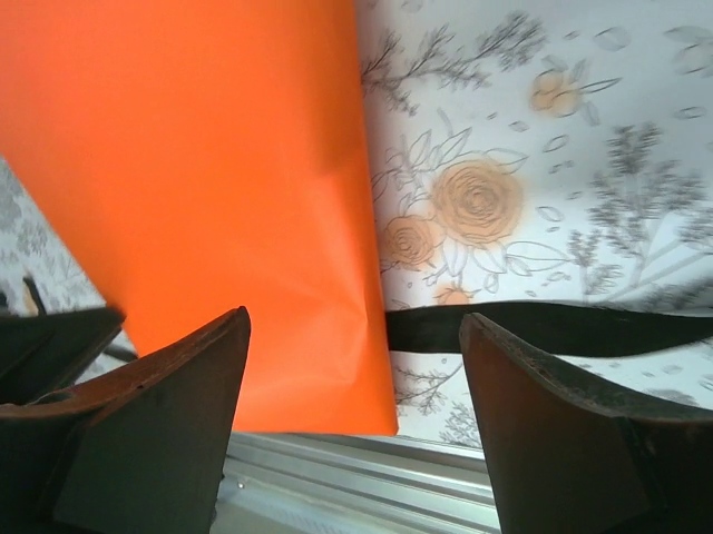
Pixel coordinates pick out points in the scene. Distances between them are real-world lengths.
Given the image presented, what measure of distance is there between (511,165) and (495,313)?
72 millimetres

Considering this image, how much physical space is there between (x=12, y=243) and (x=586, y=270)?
1.987ft

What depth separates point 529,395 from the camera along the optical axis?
9.1 centimetres

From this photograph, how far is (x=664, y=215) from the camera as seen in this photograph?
154mm

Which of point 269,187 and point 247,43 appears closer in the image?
point 247,43

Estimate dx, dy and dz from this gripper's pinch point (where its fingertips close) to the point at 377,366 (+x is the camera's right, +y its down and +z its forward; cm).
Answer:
(1.1, 3.4, 8.2)

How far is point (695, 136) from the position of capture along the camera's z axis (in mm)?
140

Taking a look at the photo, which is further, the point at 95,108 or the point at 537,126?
the point at 95,108

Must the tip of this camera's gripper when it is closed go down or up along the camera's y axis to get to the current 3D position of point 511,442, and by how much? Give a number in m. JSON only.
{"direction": "down", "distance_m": 0.022}

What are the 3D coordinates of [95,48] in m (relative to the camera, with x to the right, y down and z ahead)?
(-0.122, -0.101, 0.201)

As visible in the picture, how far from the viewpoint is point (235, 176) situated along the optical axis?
0.21 meters

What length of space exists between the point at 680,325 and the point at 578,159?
76 mm

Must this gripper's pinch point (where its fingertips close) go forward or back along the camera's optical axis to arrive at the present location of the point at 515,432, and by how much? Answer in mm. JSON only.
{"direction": "back", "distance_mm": 50}

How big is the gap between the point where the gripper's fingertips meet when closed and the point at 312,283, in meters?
0.07

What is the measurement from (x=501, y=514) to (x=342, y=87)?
0.513 feet

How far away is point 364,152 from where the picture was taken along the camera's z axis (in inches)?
7.52

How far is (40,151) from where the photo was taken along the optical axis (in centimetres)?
24.8

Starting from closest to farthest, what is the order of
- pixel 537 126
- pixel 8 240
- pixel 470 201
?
pixel 537 126
pixel 470 201
pixel 8 240

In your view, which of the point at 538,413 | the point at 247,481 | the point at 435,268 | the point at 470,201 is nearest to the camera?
the point at 538,413

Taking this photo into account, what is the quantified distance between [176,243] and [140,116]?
67 mm

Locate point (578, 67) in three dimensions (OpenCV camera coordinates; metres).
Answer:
(0.075, -0.067, 0.147)

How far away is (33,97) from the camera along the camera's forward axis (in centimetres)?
22.7

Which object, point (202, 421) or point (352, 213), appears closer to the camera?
point (202, 421)

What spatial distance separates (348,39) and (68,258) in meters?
0.41

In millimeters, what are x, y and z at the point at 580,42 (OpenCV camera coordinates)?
(74, -74, 144)

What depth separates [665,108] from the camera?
0.460 feet

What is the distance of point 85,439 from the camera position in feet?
0.20
